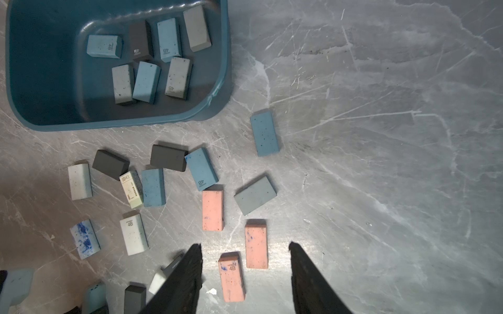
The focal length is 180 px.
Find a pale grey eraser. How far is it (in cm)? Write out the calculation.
Pixel: (179, 74)
Edge pixels: (168, 75), (189, 79)
Span in the image = sqrt((189 - 168)**2 + (79 - 75)**2) = 21 px
Actual span ~ 2.7 cm
Depth = focal length * actual span / span in the image = 180 * 2.7 / 21 = 23.1 cm
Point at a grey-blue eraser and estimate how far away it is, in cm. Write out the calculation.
Pixel: (259, 193)
Edge pixels: (238, 206), (271, 185)
Span in the image = sqrt((271 - 238)**2 + (206 - 185)**2) = 39 px
Actual span ~ 4.4 cm
Depth = focal length * actual span / span in the image = 180 * 4.4 / 39 = 20.3 cm
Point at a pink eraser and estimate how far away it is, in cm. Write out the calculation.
Pixel: (212, 196)
Edge pixels: (202, 210), (222, 210)
Span in the image = 222 - 202 = 20 px
Actual span ~ 2.5 cm
Depth = focal length * actual span / span in the image = 180 * 2.5 / 20 = 22.5 cm
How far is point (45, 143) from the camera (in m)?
0.262
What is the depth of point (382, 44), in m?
0.191
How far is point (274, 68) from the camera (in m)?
0.210
